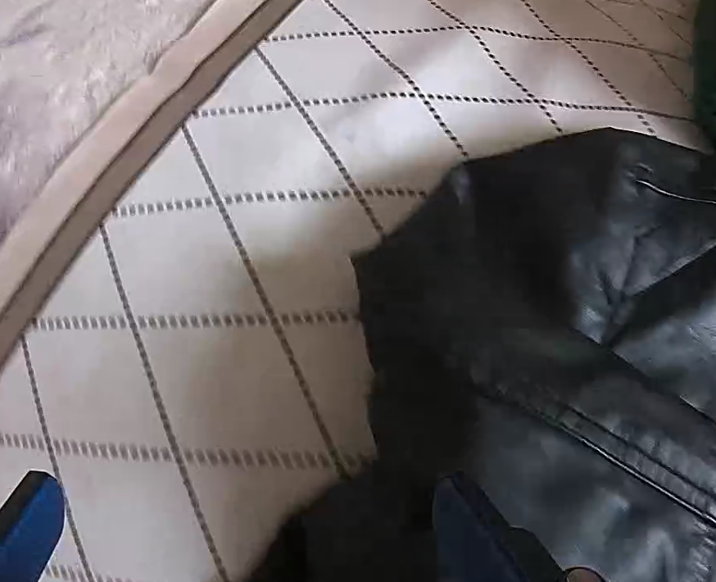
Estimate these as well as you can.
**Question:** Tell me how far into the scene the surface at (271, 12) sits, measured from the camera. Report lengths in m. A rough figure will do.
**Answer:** 0.28 metres.

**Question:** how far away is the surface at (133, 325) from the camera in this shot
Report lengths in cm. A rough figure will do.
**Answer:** 20 centimetres.

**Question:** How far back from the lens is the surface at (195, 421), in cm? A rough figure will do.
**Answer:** 18 centimetres.

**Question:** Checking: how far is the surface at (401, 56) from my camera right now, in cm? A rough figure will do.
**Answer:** 26 centimetres.

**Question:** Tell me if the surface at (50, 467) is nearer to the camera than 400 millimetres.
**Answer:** Yes.

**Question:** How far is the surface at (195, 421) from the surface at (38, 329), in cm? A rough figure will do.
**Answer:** 10 centimetres.

